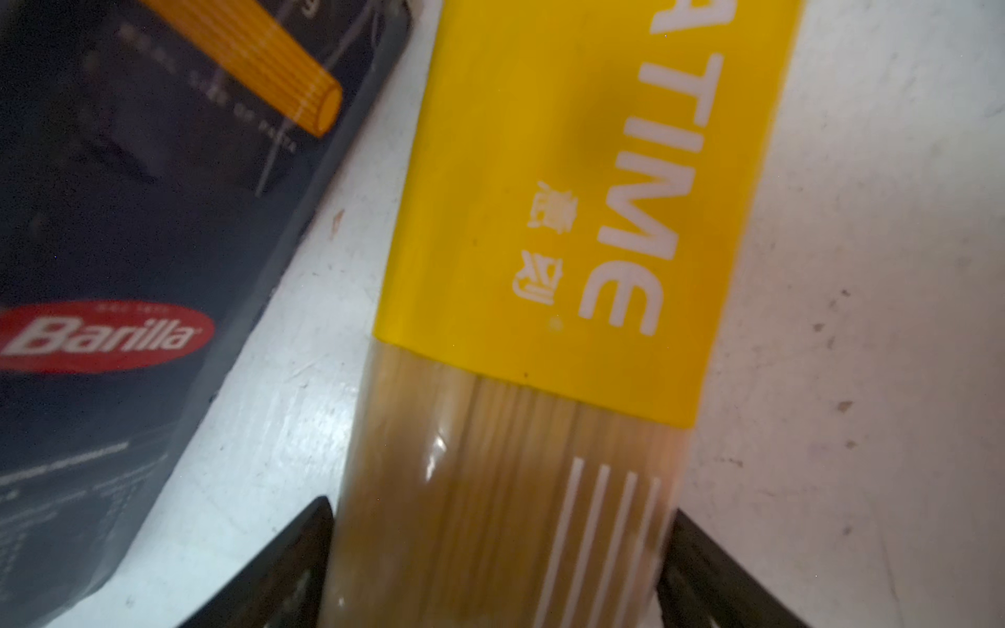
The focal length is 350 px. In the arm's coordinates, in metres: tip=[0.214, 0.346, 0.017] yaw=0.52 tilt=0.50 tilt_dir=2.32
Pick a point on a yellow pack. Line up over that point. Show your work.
Yellow pack: pixel (563, 208)
Going straight down, the gripper lands at: (480, 500)
Offset right in the image ≈ 0.020 m
Offset up in the image ≈ 0.068 m
Image right, in the arm's axes = (cos(yaw), sin(yaw)) = (cos(0.52), sin(0.52)) = (0.868, 0.497)
Image up, in the arm's axes = (-sin(yaw), cos(yaw)) = (-0.497, 0.868)
Move = offset right · image right + offset up · image up = 0.020 · (0.868, 0.497) + 0.068 · (-0.497, 0.868) = (-0.016, 0.069) m
Target = tip + move = (0.214, 0.346) + (-0.016, 0.069) = (0.198, 0.415) m
Length of the move = √((-0.016)² + 0.069²) = 0.071 m
Lined up before moving (within 0.02 m)? 0.071 ≥ 0.02, so no
